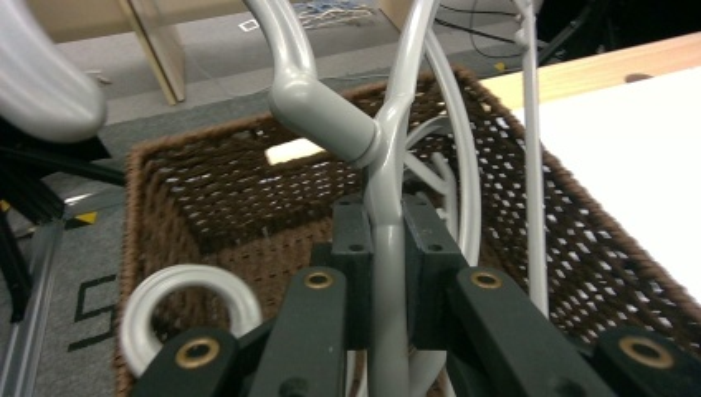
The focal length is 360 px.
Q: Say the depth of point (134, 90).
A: 1.81 metres
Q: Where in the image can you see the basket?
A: (205, 141)
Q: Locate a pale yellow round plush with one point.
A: I can't tell, because I don't see any pale yellow round plush.
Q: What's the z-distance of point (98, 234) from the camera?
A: 1.23 metres
